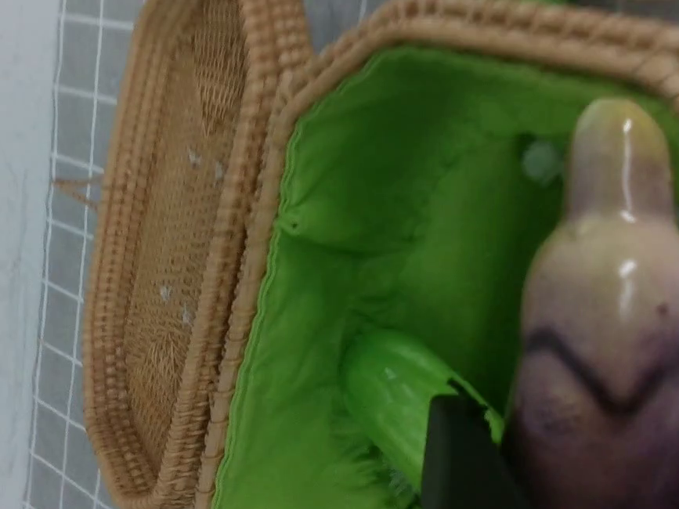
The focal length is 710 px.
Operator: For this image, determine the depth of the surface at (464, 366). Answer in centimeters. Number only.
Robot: 31.2
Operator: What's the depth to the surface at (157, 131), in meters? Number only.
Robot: 0.389
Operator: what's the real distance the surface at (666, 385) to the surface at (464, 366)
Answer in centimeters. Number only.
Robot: 22.3
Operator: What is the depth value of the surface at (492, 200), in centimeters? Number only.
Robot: 28.7
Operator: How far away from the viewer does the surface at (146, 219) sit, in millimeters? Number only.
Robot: 406
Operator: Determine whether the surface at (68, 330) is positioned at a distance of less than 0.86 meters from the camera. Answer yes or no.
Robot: Yes
